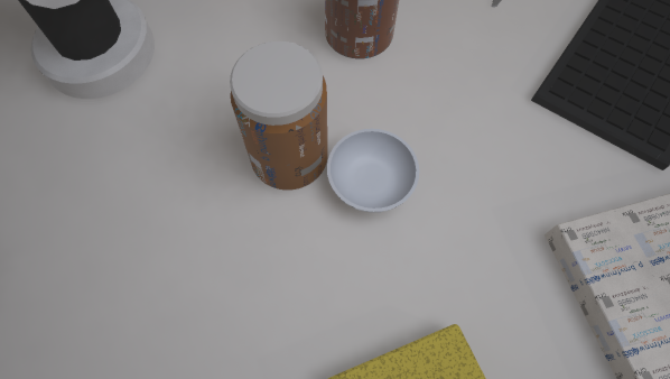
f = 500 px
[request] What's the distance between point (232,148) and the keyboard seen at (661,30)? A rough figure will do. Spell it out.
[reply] forty-five centimetres
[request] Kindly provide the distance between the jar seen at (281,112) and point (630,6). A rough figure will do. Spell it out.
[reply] forty-two centimetres
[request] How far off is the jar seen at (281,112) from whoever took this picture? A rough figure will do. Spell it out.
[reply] thirty-four centimetres
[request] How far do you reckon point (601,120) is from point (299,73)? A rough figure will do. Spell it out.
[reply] thirty centimetres
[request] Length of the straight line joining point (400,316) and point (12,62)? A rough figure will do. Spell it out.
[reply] forty-nine centimetres
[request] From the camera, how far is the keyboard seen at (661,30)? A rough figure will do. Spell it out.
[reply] fifty-two centimetres
